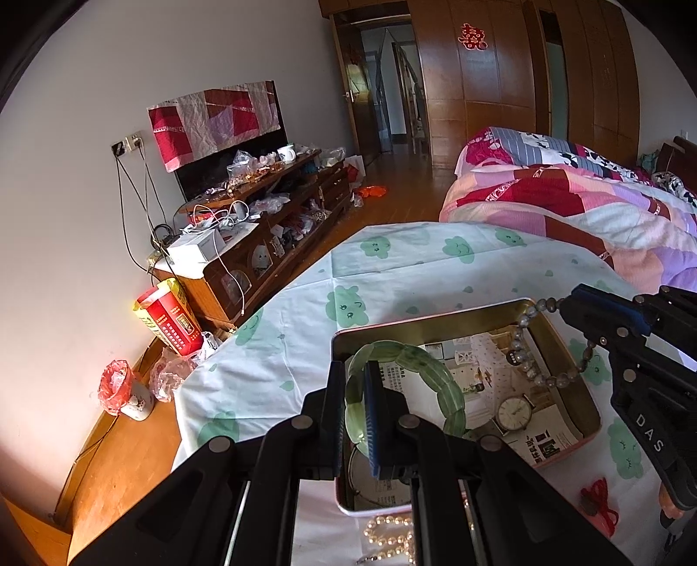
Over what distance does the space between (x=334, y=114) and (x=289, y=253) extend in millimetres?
1833

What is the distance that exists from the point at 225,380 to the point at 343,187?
187.3cm

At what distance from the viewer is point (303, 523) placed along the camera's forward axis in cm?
14.1

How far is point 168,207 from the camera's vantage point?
3.470 feet

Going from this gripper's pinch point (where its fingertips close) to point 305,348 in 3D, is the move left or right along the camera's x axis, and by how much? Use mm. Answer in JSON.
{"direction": "left", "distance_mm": 47}

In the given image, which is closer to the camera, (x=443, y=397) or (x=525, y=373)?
(x=443, y=397)

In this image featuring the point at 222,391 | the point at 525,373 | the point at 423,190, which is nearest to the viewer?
the point at 525,373

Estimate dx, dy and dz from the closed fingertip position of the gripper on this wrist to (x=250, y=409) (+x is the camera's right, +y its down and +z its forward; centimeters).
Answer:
(-9.2, 6.6, 9.0)

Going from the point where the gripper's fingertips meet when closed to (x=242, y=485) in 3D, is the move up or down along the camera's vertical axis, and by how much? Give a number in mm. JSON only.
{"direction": "down", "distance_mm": 17}

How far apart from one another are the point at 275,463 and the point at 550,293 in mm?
345

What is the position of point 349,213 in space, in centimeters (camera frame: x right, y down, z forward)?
(-1.6, -66.0, 196.8)

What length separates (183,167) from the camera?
976mm

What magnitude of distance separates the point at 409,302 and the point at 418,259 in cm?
8.0

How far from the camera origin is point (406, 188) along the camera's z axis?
7.540 feet

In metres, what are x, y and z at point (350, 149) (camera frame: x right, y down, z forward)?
(-0.015, -1.676, 2.664)

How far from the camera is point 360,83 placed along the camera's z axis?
253.8cm

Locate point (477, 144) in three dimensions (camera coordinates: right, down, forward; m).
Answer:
(0.724, -0.892, 1.223)

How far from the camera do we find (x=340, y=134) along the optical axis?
2.42 m

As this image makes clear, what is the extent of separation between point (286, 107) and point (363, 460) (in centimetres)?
221.7

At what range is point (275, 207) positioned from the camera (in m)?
1.25

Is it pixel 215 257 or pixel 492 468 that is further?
pixel 215 257

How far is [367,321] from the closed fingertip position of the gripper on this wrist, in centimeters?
16.1

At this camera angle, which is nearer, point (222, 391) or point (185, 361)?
point (222, 391)

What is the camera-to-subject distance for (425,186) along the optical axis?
2.31 m

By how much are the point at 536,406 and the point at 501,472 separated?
7.27 inches

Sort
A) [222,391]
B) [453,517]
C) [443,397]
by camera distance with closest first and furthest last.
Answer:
[453,517] < [443,397] < [222,391]

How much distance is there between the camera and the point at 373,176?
2.71m
